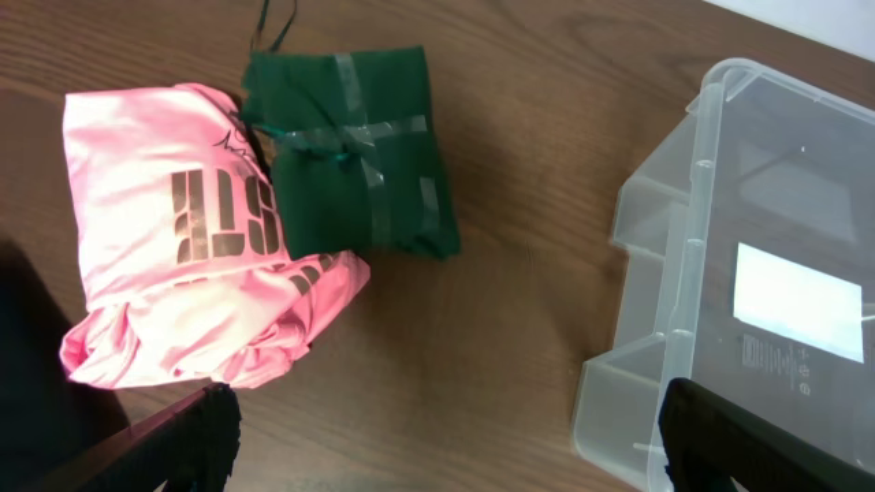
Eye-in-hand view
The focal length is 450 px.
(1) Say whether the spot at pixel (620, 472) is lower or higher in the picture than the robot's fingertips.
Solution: lower
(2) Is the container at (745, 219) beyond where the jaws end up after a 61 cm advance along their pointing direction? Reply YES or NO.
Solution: NO
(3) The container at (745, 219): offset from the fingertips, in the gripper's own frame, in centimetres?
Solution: right: 27.3 cm, down: 7.9 cm and forward: 29.6 cm
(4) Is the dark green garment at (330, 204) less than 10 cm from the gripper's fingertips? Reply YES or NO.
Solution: NO
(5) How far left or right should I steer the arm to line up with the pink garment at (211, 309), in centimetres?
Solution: left: 14.0 cm
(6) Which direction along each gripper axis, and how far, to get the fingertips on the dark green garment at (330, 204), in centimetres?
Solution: left: 7.2 cm, down: 3.0 cm and forward: 20.1 cm
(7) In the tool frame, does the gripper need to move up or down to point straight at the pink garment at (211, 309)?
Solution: down
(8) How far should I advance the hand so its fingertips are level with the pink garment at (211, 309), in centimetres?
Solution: 15.4 cm
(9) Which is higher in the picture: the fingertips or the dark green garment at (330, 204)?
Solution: the dark green garment at (330, 204)
